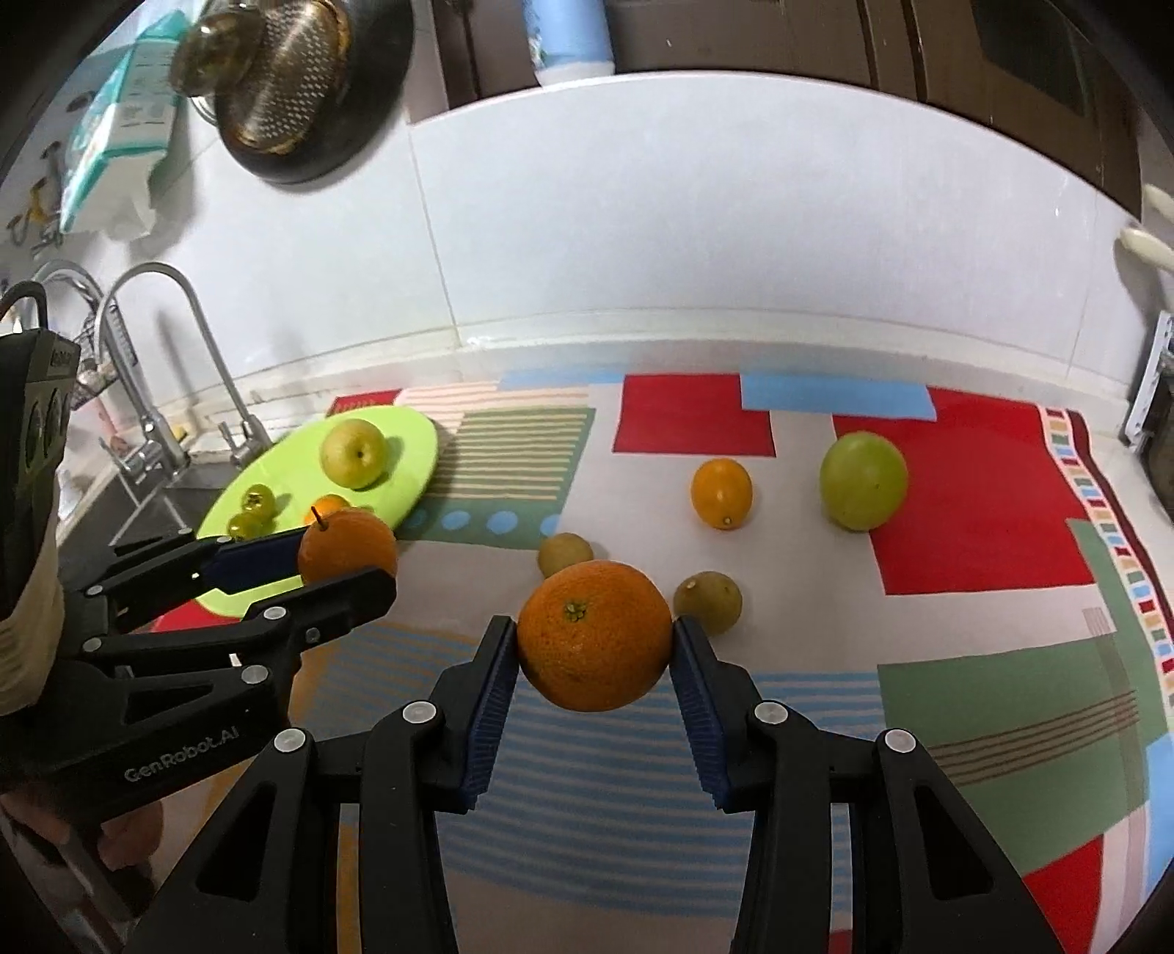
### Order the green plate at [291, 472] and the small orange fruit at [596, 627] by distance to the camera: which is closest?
the small orange fruit

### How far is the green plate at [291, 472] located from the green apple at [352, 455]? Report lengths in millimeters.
~111 millimeters

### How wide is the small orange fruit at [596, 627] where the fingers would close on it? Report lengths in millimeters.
~39 millimeters

